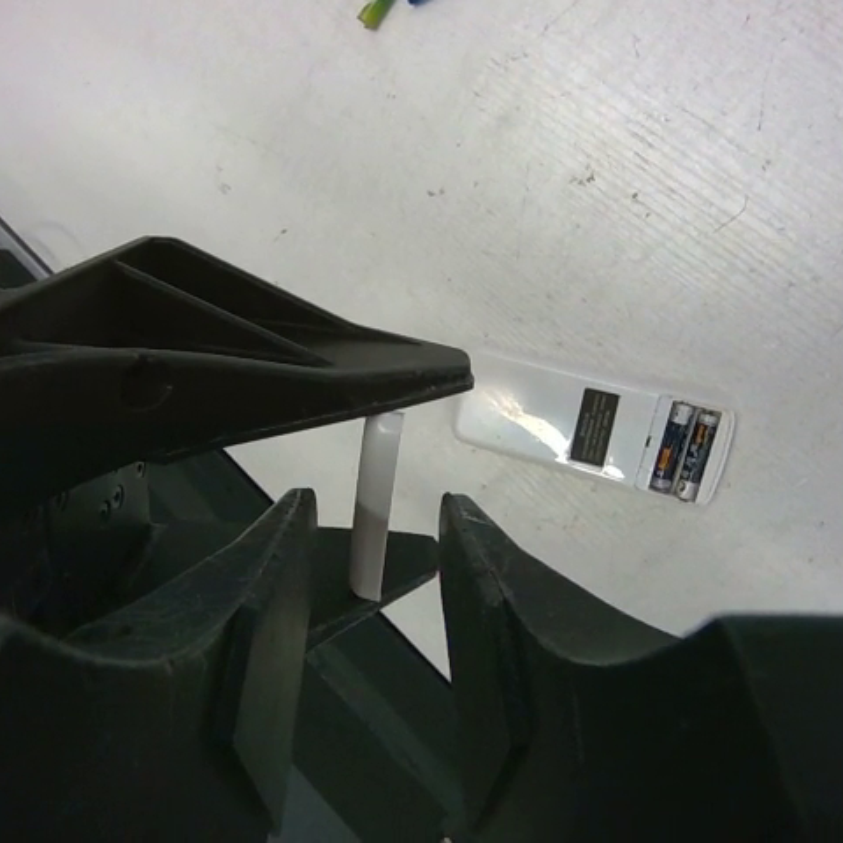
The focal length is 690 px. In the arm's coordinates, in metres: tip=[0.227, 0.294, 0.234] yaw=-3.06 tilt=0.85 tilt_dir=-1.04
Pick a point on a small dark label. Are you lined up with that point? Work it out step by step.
Small dark label: at (599, 404)
Going straight down, the gripper lands at: (390, 498)
Gap right in the image ~ 0.011 m
Gap up in the image ~ 0.003 m
Image right, in the arm's axes = (cos(yaw), sin(yaw)) = (cos(-3.06), sin(-3.06)) = (-0.997, -0.082)
Image up, in the arm's axes = (-sin(yaw), cos(yaw)) = (0.082, -0.997)
Move = gap right * image right + gap up * image up = 0.011 * (-0.997, -0.082) + 0.003 * (0.082, -0.997) = (-0.011, -0.004) m
Target = tip + move = (0.227, 0.294) + (-0.011, -0.004) = (0.216, 0.290) m
Length of the move = sqrt((-0.011)**2 + (-0.004)**2) = 0.012 m
Lined up (within 0.02 m)? 0.012 < 0.02, so yes
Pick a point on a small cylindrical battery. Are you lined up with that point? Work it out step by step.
Small cylindrical battery: at (678, 425)
Going straight down, the gripper lands at: (390, 498)
Gap right in the image ~ 0.048 m
Gap up in the image ~ -0.005 m (as if seen from straight overhead; perspective puts the point's pixel above the landing spot)
Image right, in the arm's axes = (cos(yaw), sin(yaw)) = (cos(-3.06), sin(-3.06)) = (-0.997, -0.082)
Image up, in the arm's axes = (-sin(yaw), cos(yaw)) = (0.082, -0.997)
Move = gap right * image right + gap up * image up = 0.048 * (-0.997, -0.082) + (-0.005) * (0.082, -0.997) = (-0.048, 0.001) m
Target = tip + move = (0.227, 0.294) + (-0.048, 0.001) = (0.179, 0.295) m
Length of the move = sqrt((-0.048)**2 + 0.001**2) = 0.048 m
Lined up (within 0.02 m)? 0.048 >= 0.02, so no
